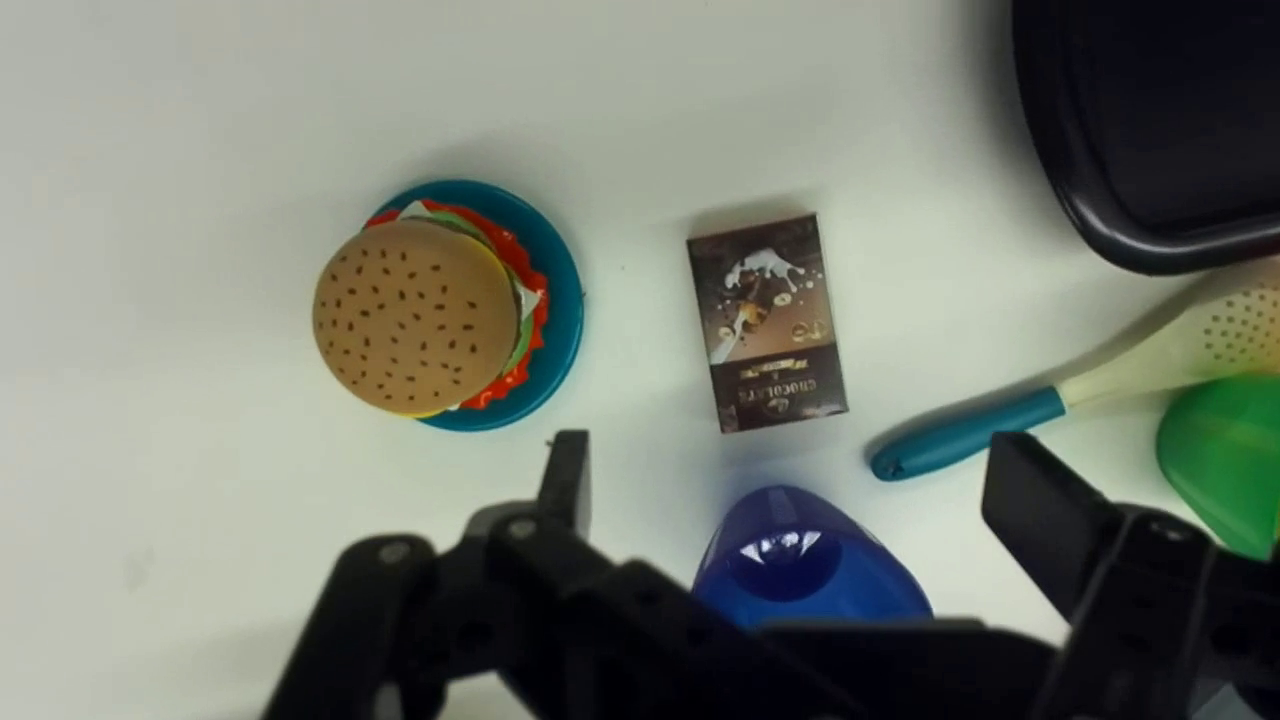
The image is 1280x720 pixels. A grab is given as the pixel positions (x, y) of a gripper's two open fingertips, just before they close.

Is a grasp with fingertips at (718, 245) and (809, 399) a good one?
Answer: No

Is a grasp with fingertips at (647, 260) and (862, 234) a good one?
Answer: Yes

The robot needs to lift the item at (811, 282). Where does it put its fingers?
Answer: [[676, 339], [855, 305]]

